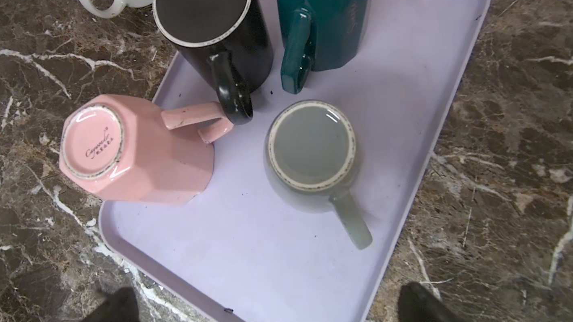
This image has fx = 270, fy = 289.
If the robot picked up the pink mug @ x=131, y=155, it would carry it to the lilac tray @ x=258, y=258 by moving it to the right in the frame.
the lilac tray @ x=258, y=258 is the destination; in depth from the camera, the pink mug @ x=131, y=155 goes farther
In image terms, the vertical direction the lilac tray @ x=258, y=258 must move to reach the pink mug @ x=131, y=155 is up.
In camera directions, the black mug @ x=206, y=10 must be moved to the lilac tray @ x=258, y=258 by 3.5cm to the right, 19.3cm down and 5.6cm forward.
